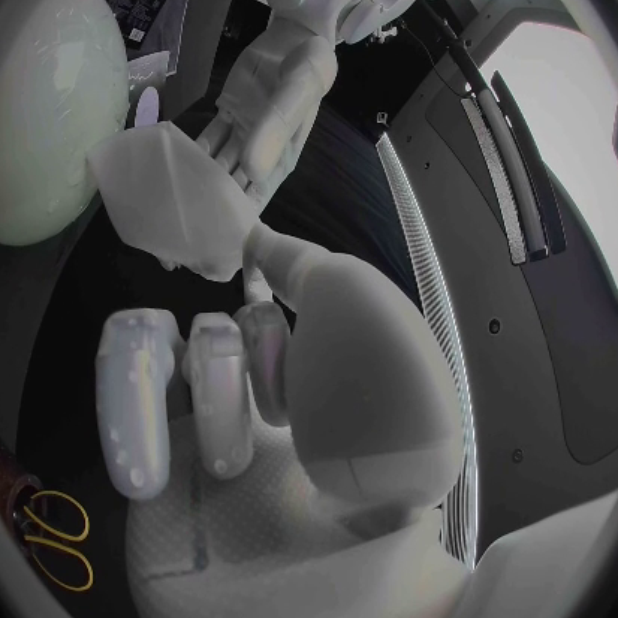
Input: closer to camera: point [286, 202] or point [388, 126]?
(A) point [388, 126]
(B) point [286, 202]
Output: B
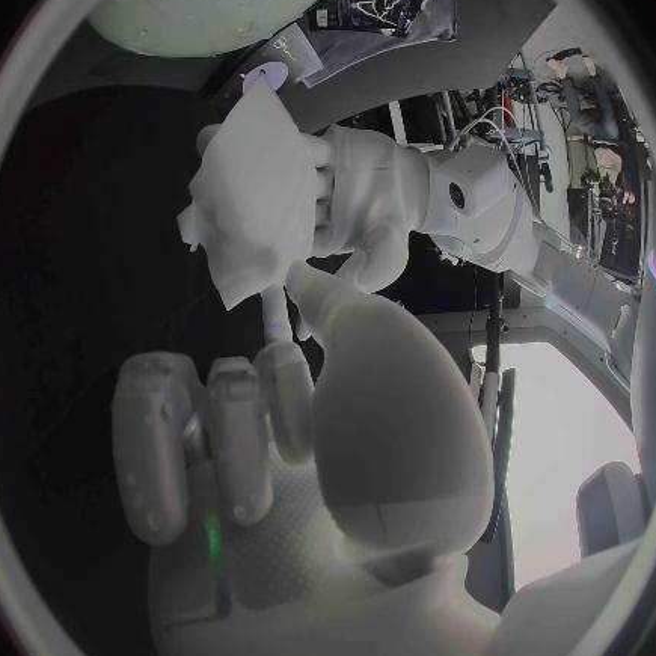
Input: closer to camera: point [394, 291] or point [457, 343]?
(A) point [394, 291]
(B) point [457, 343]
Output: B
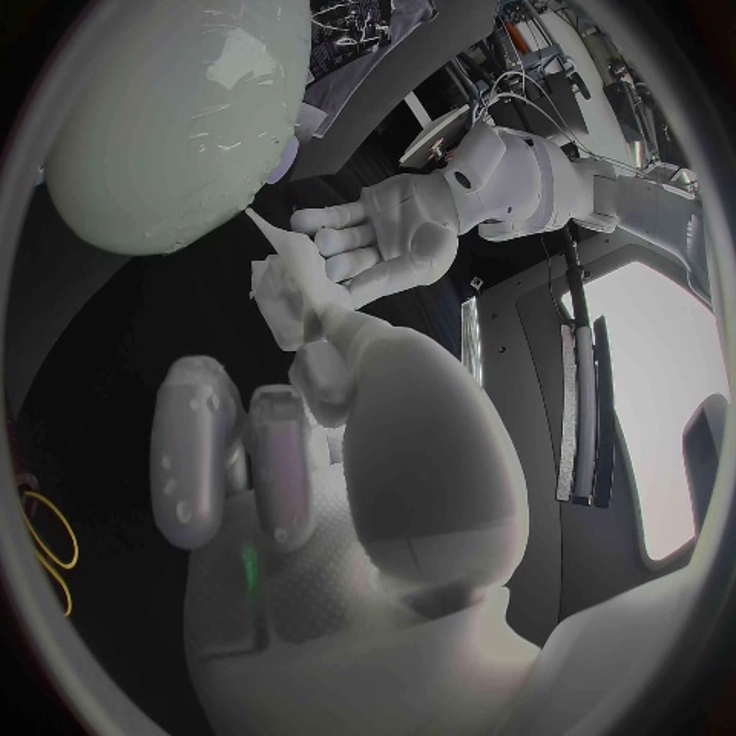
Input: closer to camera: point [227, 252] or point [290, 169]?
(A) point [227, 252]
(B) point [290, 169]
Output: B
